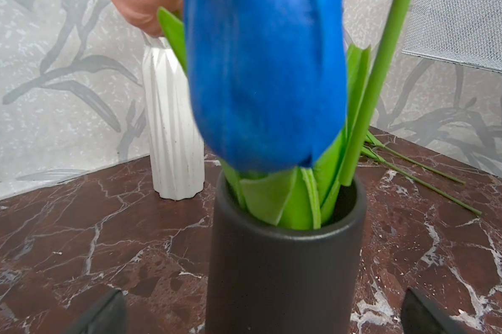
Aligning the TCP with the vase at x=176, y=142 requires a shift to the left.
In the pointing direction, the distance still to close between the jaws and the vase at x=176, y=142 is 30.8 cm.
